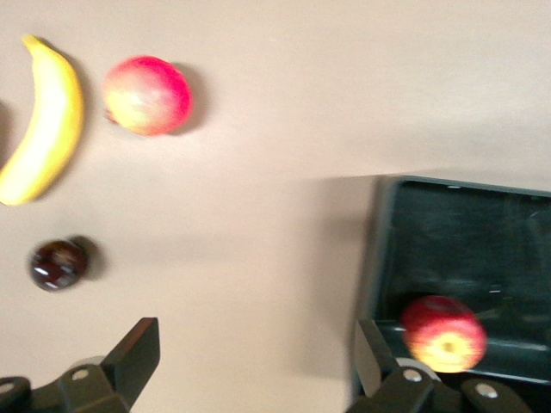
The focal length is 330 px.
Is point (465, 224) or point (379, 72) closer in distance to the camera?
point (379, 72)

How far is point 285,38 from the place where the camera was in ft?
1.118

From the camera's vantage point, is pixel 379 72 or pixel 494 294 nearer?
pixel 379 72

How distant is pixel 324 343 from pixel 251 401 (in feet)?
0.429

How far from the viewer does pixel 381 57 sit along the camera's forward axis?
33.5cm

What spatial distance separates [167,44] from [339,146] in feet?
0.703

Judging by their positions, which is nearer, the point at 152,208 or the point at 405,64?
the point at 405,64

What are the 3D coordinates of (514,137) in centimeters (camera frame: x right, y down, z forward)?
(24.2, -7.5, 33.8)

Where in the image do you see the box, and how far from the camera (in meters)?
(482, 242), 0.363 meters

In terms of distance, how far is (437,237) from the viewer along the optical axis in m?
0.366

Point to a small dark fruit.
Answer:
(59, 264)

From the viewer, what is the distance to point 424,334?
328 mm

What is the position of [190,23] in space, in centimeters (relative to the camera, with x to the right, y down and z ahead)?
(-9.2, -19.6, 34.7)

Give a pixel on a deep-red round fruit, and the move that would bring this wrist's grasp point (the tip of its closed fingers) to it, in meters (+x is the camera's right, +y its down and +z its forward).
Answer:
(147, 95), offset (-0.107, -0.165, 0.135)

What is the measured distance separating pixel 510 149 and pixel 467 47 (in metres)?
0.112

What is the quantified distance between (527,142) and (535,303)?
180 mm

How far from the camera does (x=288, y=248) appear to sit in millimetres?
388

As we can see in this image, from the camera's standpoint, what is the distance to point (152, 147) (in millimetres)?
380

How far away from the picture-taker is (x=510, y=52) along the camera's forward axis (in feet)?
1.059

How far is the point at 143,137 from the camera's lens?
0.378 m

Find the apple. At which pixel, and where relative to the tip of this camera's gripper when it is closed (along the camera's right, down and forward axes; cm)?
[443,334], offset (17.1, 5.9, 15.8)
